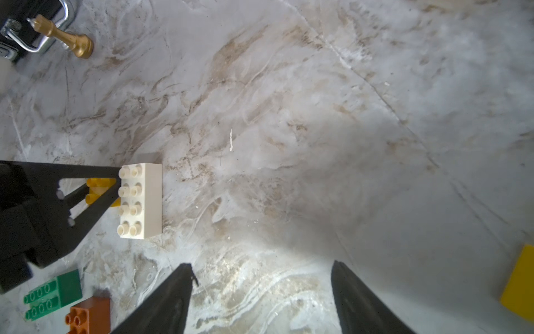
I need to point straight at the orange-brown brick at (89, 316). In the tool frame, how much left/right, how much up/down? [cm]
Left 17.3 centimetres, down 12.0 centimetres.
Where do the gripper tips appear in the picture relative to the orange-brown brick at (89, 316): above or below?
Above.
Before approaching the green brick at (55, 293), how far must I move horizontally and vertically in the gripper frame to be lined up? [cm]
Left 23.1 centimetres, down 12.3 centimetres.
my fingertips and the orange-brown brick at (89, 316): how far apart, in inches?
8.4 inches.
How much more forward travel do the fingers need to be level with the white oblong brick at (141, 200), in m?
0.074 metres.
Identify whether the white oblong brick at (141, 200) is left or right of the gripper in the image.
Left.
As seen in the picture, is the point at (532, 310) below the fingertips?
Yes.
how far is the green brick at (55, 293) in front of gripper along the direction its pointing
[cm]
6.2 centimetres.
